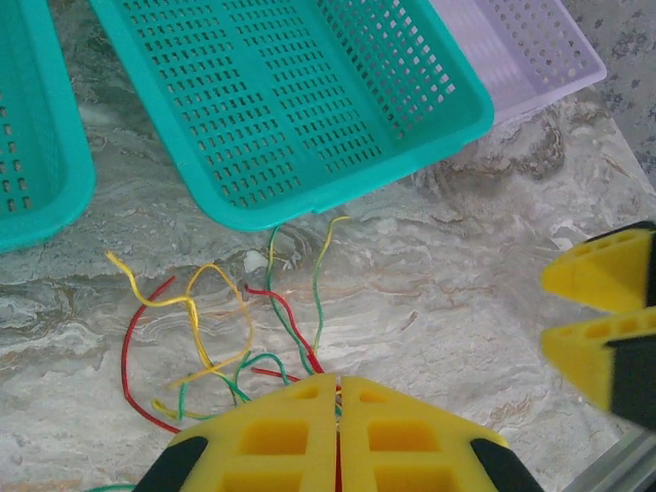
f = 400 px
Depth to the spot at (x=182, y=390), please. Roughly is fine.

11 inches

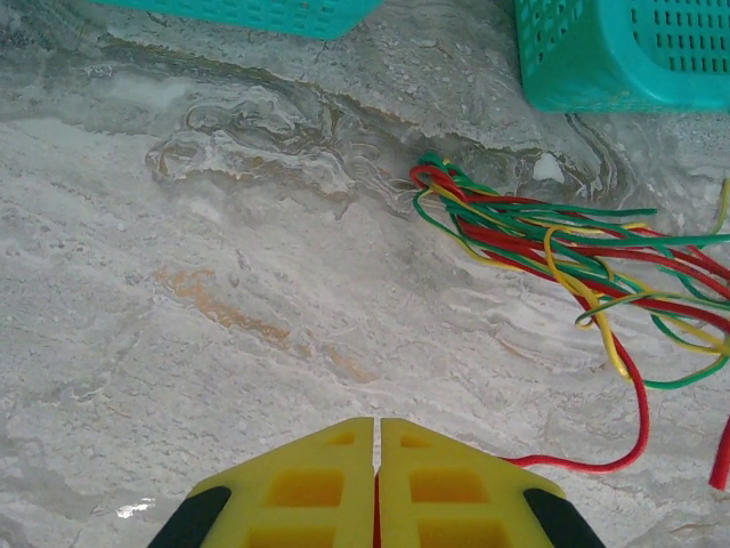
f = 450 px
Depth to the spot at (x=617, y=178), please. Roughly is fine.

11 inches

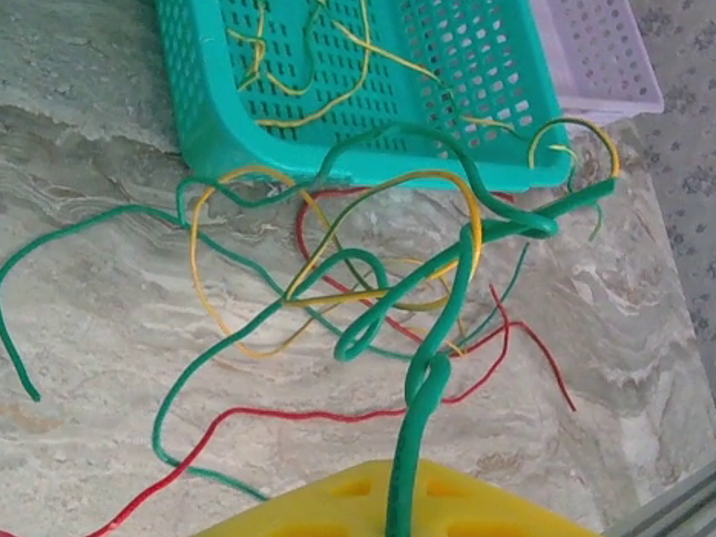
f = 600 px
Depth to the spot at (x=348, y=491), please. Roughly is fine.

3 inches

